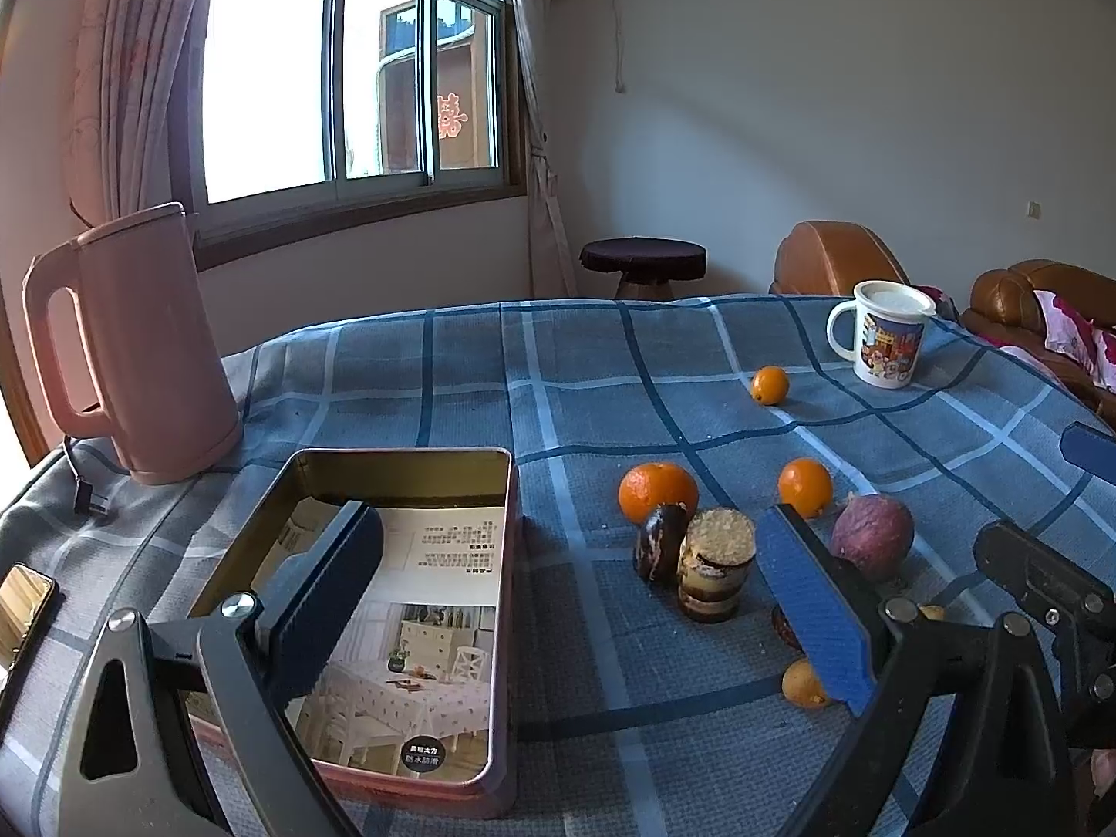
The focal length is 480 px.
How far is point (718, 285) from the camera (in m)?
2.559
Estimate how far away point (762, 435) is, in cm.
36.3
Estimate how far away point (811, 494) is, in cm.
26.4
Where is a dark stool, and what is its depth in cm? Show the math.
Location: (642, 265)
Endpoints: (583, 266), (706, 271)
Span in pixels = sqrt((706 - 583)**2 + (271 - 266)**2) = 123 px
True span ~ 58.8 cm
Depth = focal length * true span / span in pixels = 480 * 58.8 / 123 = 229.5 cm
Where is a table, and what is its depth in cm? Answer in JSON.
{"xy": [601, 366], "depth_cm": 46.0}
